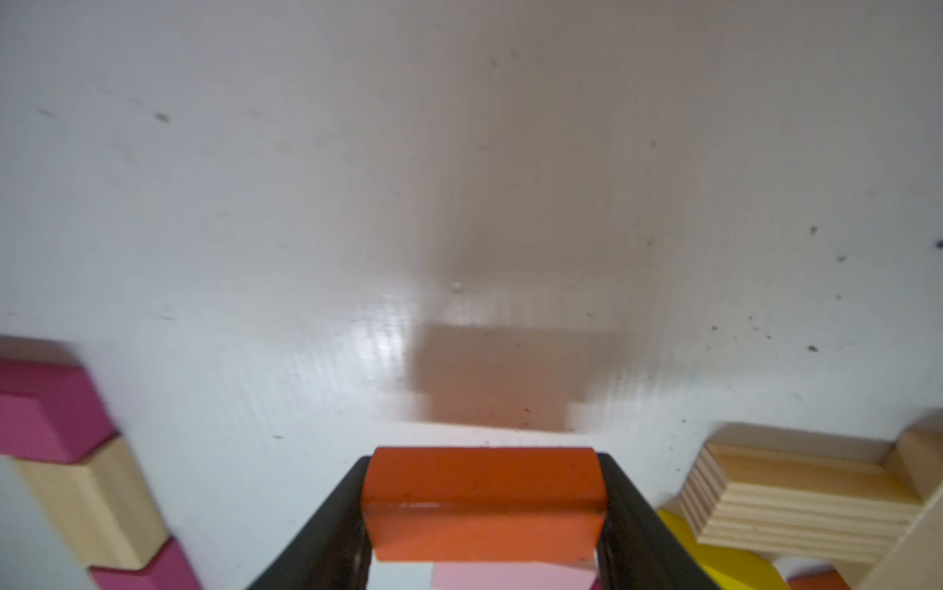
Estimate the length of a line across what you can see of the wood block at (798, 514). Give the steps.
Real span ≈ 3.1 cm
Opposite edges: (794, 554), (806, 456)
Span in pixels = √((806 - 794)² + (554 - 456)²) = 99 px
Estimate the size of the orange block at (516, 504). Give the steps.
Real span ≈ 5.9 cm
Opposite edges: (361, 504), (606, 505)
Span in pixels = √((606 - 361)² + (505 - 504)²) = 245 px
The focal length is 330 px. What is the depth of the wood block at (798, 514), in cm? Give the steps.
Distance from the camera = focal length · real span / span in pixels = 330 · 3.1 / 99 = 10.3 cm
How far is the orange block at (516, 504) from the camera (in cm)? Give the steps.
Distance from the camera = focal length · real span / span in pixels = 330 · 5.9 / 245 = 7.9 cm
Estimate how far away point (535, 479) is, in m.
0.084
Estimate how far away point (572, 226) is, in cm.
8.9
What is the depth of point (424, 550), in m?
0.088
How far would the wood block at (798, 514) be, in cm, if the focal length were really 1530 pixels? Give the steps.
Distance from the camera = focal length · real span / span in pixels = 1530 · 3.1 / 99 = 47.9 cm
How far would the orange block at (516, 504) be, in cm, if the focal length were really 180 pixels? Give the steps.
Distance from the camera = focal length · real span / span in pixels = 180 · 5.9 / 245 = 4.3 cm
